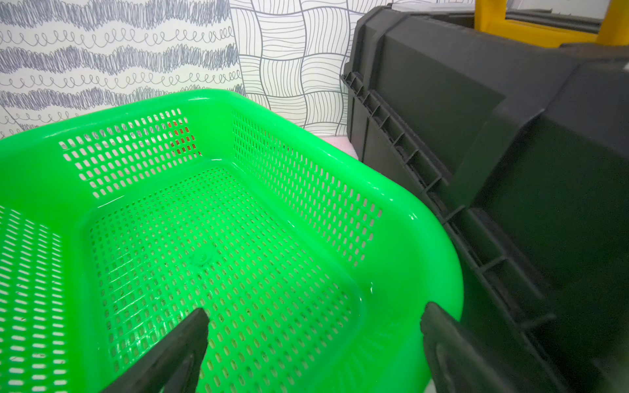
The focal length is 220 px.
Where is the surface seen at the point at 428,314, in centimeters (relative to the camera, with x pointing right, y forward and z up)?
(4.8, 9.1, -4.7)

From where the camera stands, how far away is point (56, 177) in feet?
0.772

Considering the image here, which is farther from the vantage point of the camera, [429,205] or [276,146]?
[276,146]

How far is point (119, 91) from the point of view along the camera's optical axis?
373 millimetres

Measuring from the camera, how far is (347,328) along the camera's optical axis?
18.5 cm

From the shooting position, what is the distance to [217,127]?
1.091 ft

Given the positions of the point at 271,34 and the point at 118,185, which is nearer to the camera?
the point at 118,185

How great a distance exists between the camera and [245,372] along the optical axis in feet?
0.540

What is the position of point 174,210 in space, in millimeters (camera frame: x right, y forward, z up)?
(-174, 279, -22)

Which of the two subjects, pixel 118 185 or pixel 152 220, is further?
pixel 118 185

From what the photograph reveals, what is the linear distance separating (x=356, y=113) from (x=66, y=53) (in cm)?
45.0

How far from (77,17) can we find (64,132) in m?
0.190

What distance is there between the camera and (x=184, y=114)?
0.308 metres

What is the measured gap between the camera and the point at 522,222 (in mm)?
106

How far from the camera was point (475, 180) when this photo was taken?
0.124 m

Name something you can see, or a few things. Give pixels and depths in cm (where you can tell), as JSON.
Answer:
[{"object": "black toolbox", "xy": [510, 136], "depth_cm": 10.3}, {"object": "empty green mesh basket", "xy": [426, 245]}]

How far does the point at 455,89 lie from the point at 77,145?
14.86 inches

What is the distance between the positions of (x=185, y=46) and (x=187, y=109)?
11.0cm
